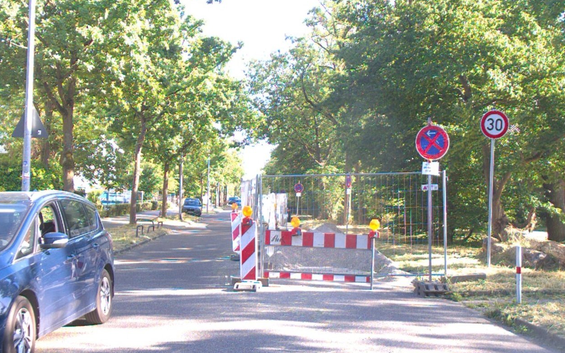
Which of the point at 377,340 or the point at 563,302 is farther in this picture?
the point at 563,302

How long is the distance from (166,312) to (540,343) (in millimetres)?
4869

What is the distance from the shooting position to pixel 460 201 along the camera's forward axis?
2632 centimetres

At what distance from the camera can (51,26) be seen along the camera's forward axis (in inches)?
786

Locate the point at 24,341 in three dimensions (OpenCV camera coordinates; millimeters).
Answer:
(-2366, 1446, 6564)

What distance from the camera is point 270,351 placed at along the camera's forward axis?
290 inches

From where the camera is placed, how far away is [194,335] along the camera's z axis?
27.4 feet

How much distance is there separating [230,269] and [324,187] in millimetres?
36501

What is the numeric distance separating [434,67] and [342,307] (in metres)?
10.7

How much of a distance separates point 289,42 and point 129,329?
35.3 metres

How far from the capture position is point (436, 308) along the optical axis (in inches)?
439

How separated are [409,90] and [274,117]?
3295 cm

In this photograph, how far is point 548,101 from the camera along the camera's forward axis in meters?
21.8

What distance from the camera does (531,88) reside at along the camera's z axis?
21949mm

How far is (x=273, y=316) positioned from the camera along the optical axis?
9762mm

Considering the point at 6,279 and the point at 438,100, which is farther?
the point at 438,100

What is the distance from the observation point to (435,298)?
1233cm

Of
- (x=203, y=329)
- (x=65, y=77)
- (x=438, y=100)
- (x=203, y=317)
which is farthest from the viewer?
(x=438, y=100)

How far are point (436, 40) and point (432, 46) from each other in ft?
0.99

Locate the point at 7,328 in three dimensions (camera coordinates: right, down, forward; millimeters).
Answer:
(-2439, 1286, 6339)

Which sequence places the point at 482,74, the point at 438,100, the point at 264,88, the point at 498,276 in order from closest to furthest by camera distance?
the point at 498,276
the point at 482,74
the point at 438,100
the point at 264,88

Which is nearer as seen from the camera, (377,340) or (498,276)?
(377,340)

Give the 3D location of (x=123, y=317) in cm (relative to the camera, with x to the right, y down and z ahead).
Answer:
(-213, 182, 971)
